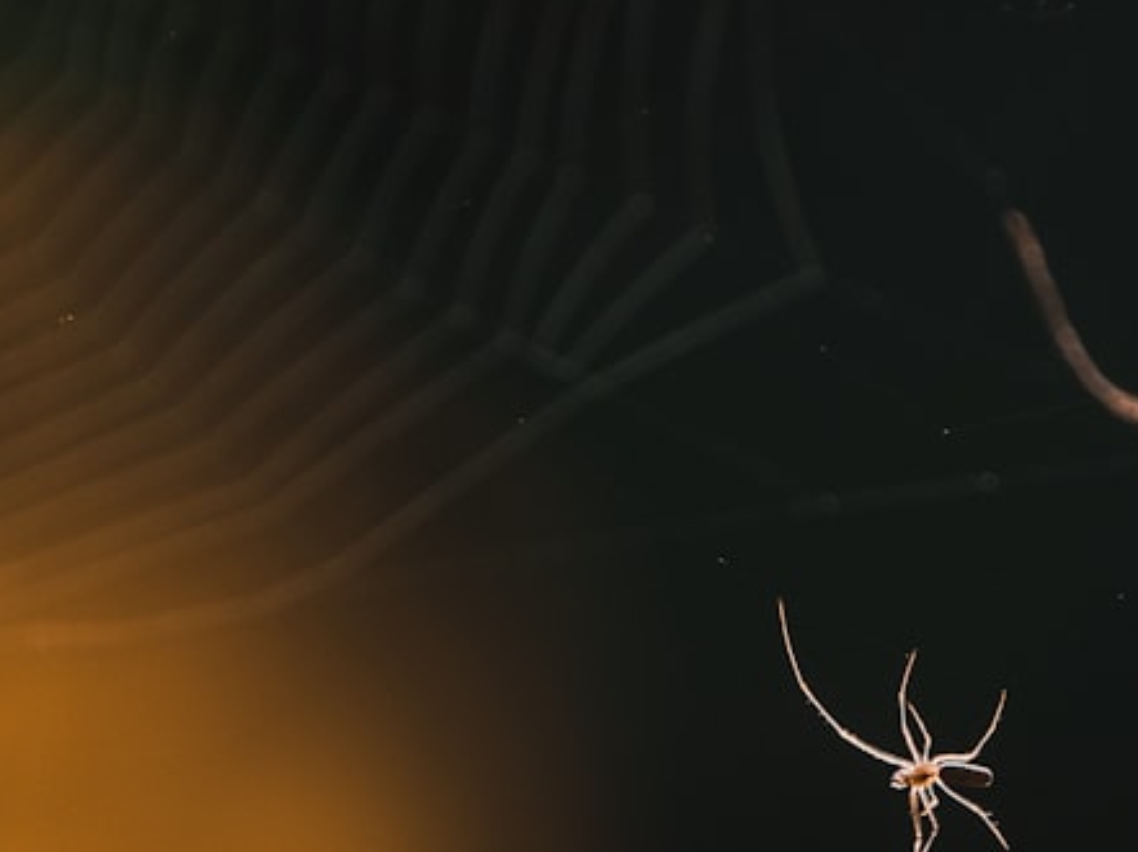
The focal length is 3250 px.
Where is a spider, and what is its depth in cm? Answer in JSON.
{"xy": [914, 768], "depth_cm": 15.5}
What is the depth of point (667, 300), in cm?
19.3
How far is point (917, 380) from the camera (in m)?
0.17
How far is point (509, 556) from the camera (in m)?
0.20
